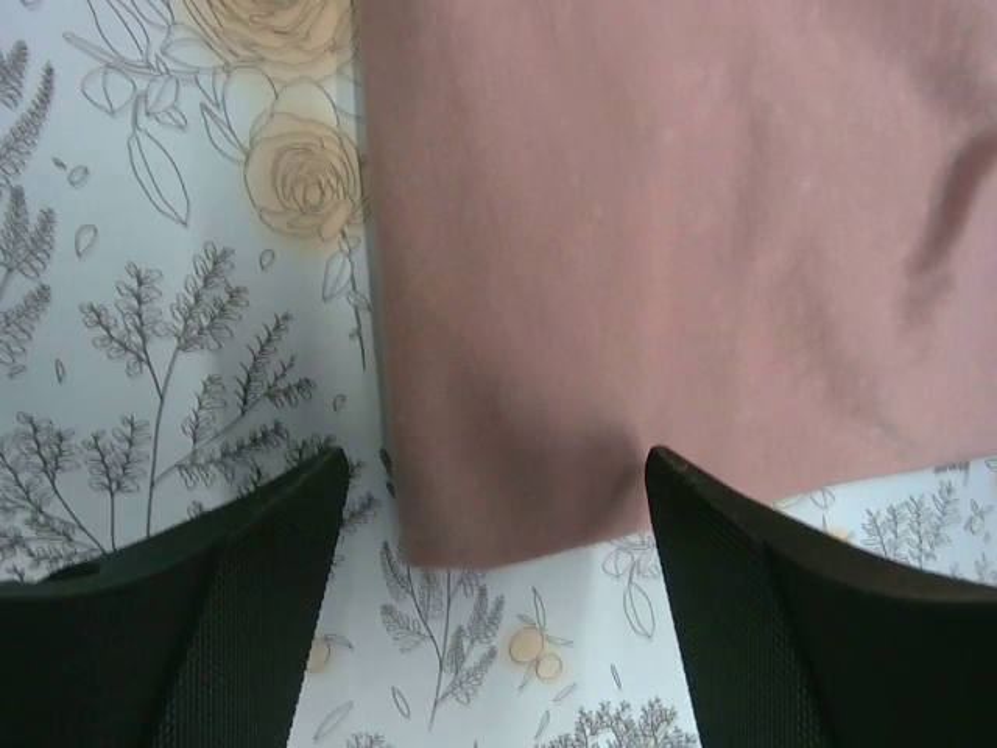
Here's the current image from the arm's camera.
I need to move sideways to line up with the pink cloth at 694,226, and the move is 4.9 cm right.
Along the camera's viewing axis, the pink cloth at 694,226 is 15.0 cm out.
